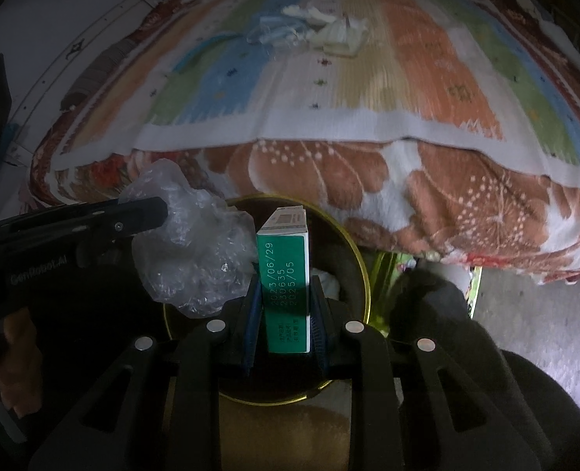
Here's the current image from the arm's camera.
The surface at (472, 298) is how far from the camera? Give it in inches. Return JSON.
{"estimate_in": 15.7}
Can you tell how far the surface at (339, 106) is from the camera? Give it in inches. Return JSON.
{"estimate_in": 8.8}
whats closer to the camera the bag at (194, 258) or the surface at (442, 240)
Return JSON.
{"estimate": "bag at (194, 258)"}
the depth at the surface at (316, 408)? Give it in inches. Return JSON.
{"estimate_in": 10.1}
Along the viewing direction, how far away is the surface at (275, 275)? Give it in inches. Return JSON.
{"estimate_in": 4.4}
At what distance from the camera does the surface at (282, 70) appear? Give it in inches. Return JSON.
{"estimate_in": 10.7}
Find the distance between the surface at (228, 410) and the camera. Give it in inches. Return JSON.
{"estimate_in": 9.4}
